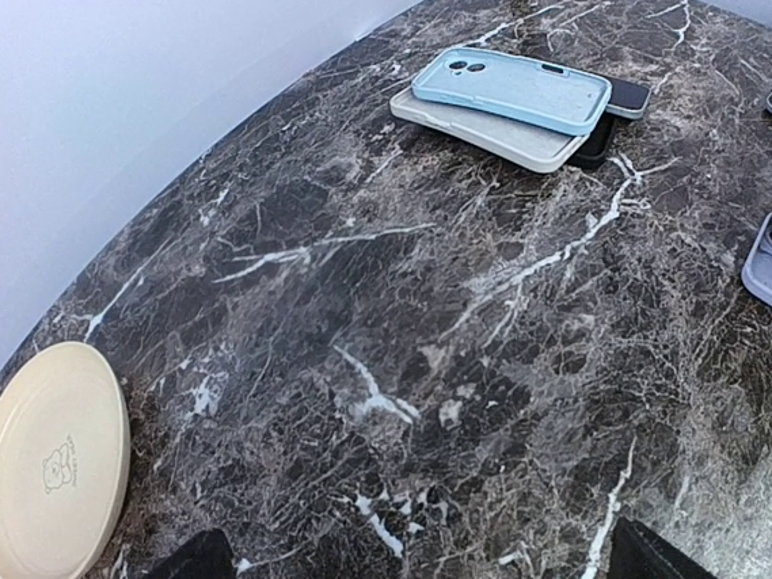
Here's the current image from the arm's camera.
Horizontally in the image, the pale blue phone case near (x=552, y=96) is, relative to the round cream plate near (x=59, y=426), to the right.
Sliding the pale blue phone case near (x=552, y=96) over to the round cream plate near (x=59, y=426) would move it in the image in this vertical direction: down.
